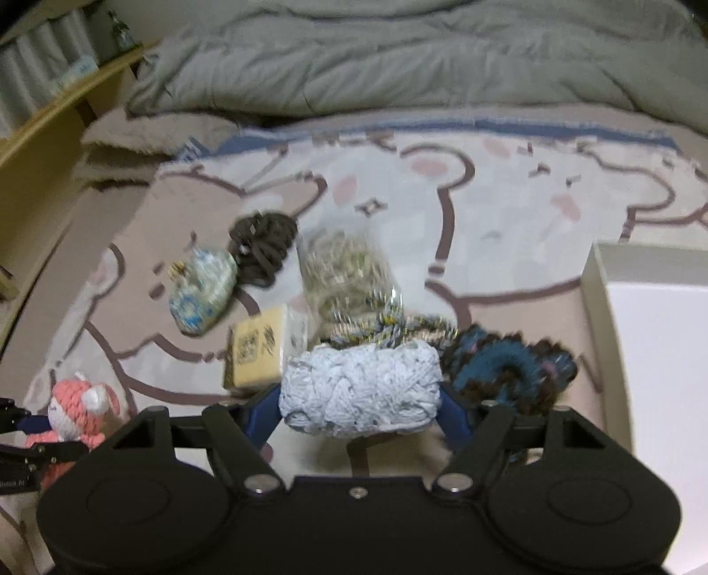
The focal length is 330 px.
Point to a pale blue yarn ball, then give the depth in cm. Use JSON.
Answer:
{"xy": [361, 389], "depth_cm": 11.9}

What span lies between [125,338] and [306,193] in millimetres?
288

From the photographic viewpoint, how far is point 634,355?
19.3cm

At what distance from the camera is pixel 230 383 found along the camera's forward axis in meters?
0.237

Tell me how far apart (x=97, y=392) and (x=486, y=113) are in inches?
25.52

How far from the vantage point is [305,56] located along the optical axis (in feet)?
1.661

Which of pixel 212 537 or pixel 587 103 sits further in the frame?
pixel 587 103

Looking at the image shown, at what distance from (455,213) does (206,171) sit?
39.9cm

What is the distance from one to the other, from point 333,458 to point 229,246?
28.2 cm

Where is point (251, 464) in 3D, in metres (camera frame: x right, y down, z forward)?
(-0.023, 0.033, 0.061)

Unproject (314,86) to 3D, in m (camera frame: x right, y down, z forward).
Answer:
(-0.089, -0.424, 0.528)

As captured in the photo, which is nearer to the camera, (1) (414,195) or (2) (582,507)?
(2) (582,507)

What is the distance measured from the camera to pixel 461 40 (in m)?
0.492

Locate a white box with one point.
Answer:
[655, 354]

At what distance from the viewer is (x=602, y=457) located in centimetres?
5.4

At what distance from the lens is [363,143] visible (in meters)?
0.420

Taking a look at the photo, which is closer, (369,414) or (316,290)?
(369,414)

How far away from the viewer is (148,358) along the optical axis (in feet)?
0.968

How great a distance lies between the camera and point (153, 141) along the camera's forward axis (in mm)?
516
